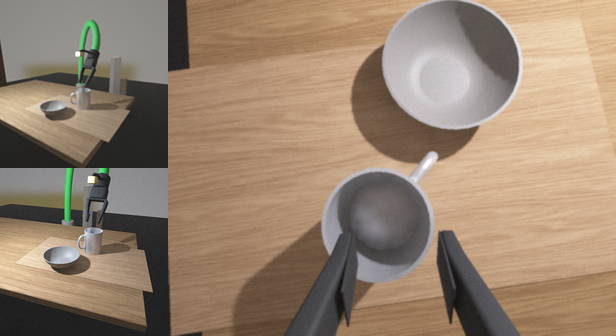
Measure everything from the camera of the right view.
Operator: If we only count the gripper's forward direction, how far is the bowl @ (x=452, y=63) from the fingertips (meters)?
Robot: 0.214 m
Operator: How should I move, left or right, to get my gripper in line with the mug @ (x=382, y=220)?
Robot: left
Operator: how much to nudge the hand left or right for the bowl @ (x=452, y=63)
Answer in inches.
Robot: right by 2.8 in
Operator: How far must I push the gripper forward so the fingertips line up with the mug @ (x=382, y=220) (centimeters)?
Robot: 11.6 cm
